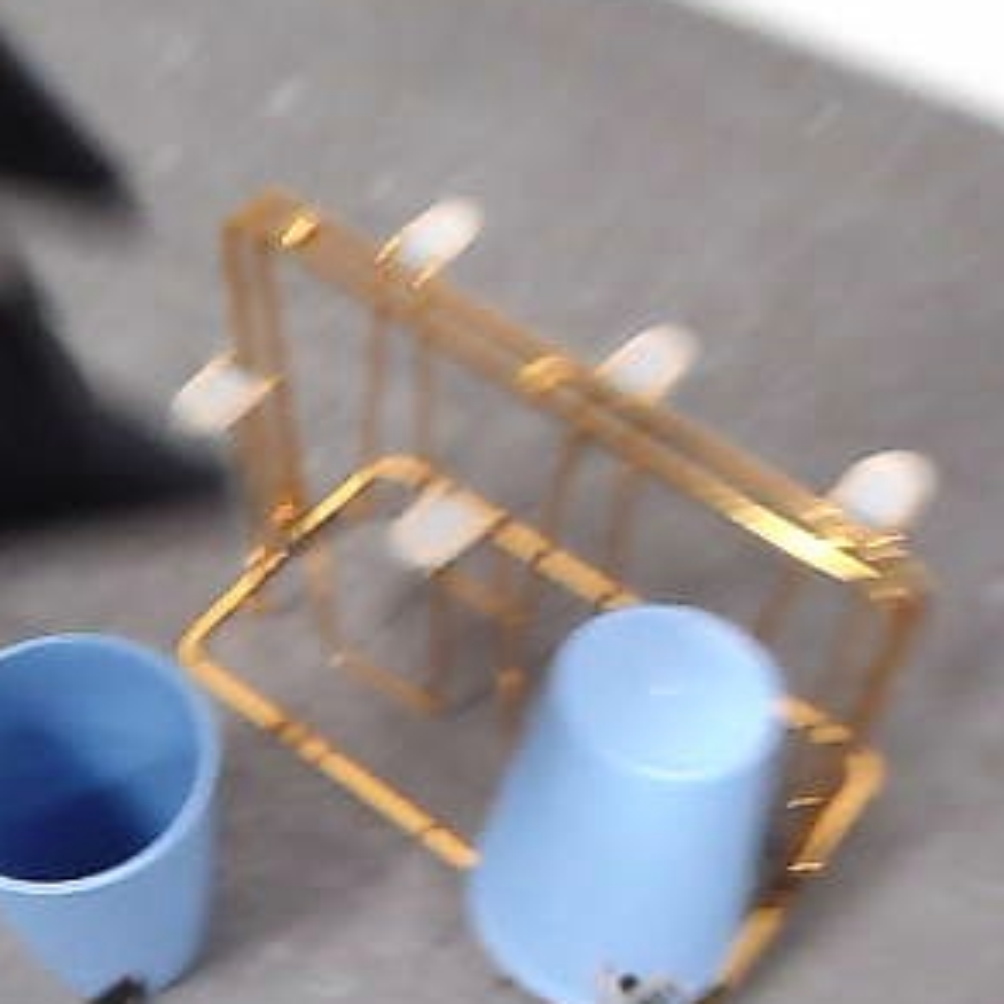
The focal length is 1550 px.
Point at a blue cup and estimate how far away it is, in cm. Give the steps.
Location: (67, 758)
Edges: (61, 637), (61, 974)
Span in the image = 974 - 637 = 337 px
Physical span ~ 10.2 cm
Depth = focal length * physical span / span in the image = 1550 * 10.2 / 337 = 46.9 cm
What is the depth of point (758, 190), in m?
0.720
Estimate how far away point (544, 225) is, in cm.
70.3
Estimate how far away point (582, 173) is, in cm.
72.4
